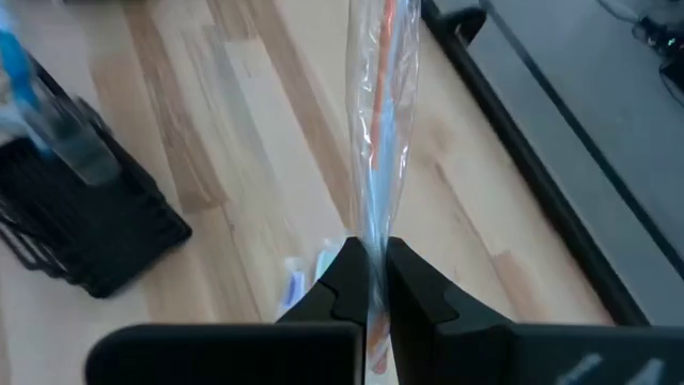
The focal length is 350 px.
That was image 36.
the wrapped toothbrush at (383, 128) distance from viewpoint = 0.101 metres
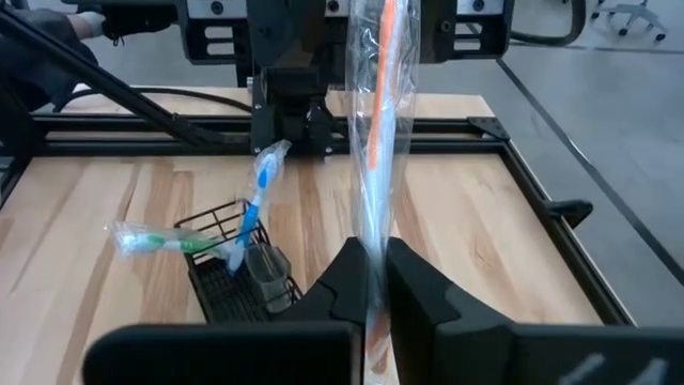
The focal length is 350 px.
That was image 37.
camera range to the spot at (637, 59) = 3.271 metres
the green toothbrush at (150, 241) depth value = 0.240 metres
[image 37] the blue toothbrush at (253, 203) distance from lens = 0.312 metres
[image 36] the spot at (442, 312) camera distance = 0.062 metres
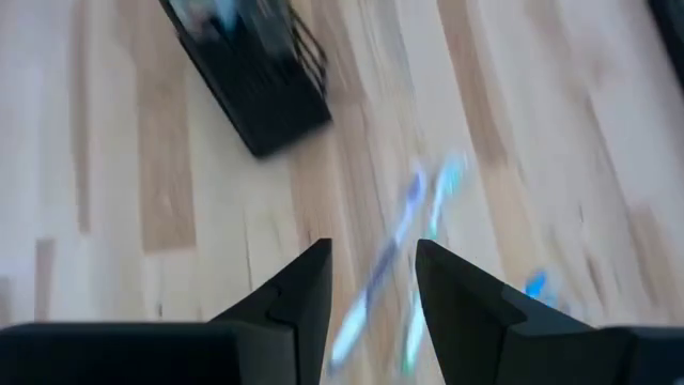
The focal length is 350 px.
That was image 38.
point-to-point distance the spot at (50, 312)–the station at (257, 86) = 0.257 metres
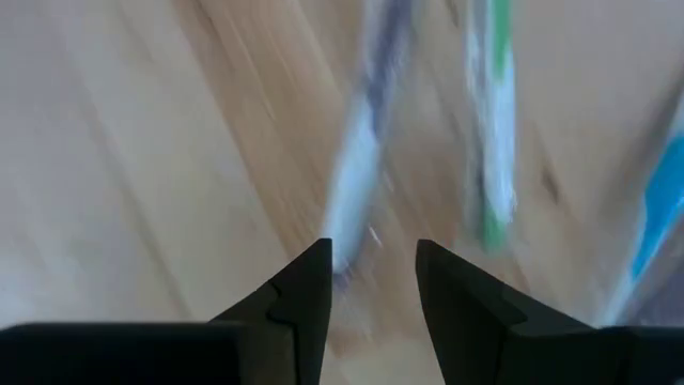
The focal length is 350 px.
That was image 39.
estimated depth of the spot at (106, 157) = 0.128 metres
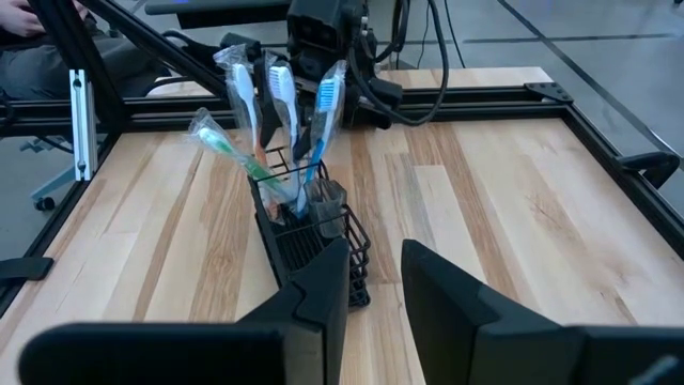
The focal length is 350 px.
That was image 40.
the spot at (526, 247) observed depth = 0.398 metres
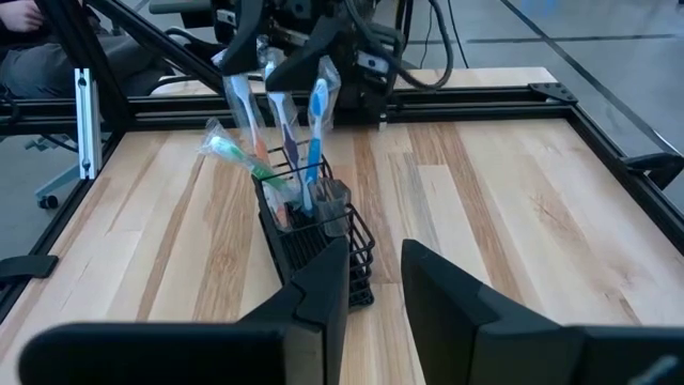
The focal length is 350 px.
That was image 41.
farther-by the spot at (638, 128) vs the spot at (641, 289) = 1.676 metres
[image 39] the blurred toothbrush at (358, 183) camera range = 0.128 metres
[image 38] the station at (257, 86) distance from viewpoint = 0.319 metres
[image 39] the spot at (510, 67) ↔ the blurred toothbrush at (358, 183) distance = 0.069 metres
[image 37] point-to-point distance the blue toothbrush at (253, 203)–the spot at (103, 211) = 0.259 metres
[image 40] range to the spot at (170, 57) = 0.471 metres
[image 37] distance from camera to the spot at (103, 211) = 0.438 metres
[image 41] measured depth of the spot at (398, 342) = 0.325 metres
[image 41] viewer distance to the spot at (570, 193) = 0.458 metres
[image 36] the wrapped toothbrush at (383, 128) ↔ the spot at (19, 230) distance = 0.309 metres
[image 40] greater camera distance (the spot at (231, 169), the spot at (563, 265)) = the spot at (231, 169)
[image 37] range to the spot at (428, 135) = 0.615 metres
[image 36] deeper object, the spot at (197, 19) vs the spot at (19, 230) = the spot at (197, 19)
